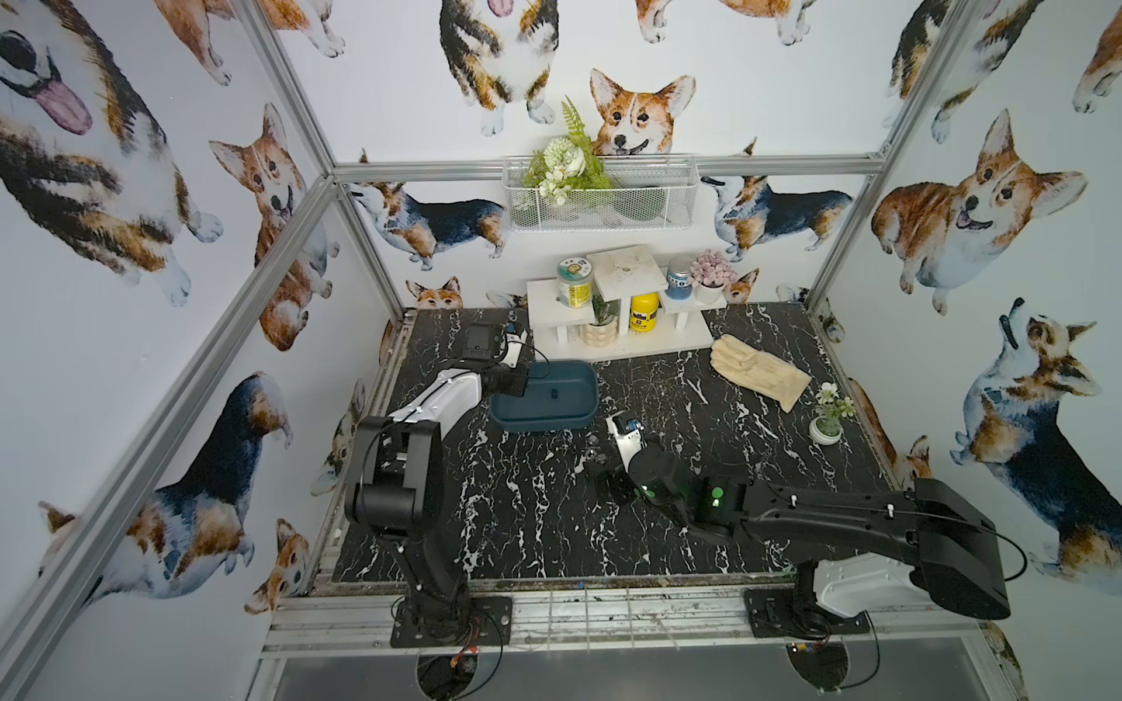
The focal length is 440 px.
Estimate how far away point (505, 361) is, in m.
0.86
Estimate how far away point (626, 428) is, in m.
0.67
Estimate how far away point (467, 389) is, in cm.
65.7
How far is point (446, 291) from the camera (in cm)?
122.9
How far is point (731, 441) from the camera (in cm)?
97.2
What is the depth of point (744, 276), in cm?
121.2
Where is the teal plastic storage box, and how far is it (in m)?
(564, 396), 1.054 m
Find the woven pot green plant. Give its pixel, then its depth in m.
(602, 332), 1.081 m
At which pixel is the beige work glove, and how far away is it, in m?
(772, 377), 1.084 m
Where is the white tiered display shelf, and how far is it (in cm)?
(631, 309), 109.8 cm
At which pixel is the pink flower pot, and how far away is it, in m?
(709, 275), 0.946 m
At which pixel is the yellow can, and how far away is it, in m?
(645, 307), 1.095 m
